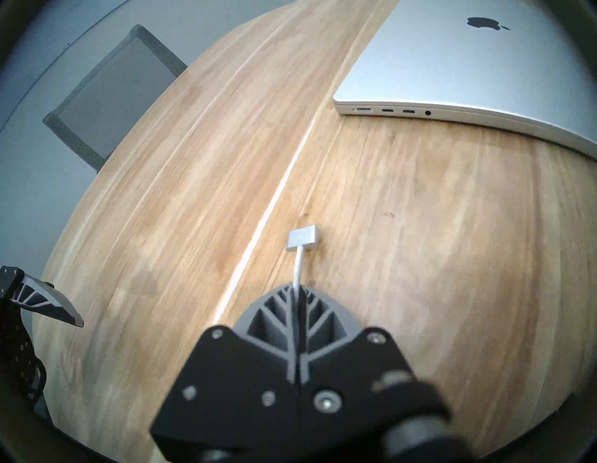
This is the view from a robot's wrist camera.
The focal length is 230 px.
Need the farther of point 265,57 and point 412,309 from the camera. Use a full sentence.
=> Seen from the camera, of point 265,57 and point 412,309 the further one is point 265,57.
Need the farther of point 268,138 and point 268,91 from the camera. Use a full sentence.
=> Seen from the camera, of point 268,138 and point 268,91 the further one is point 268,91.
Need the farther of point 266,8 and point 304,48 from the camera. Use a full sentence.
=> Seen from the camera, of point 266,8 and point 304,48 the further one is point 266,8.
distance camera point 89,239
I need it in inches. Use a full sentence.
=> The depth at point 89,239 is 11.3 inches.
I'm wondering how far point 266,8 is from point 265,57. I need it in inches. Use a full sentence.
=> The distance of point 265,57 from point 266,8 is about 97.9 inches.
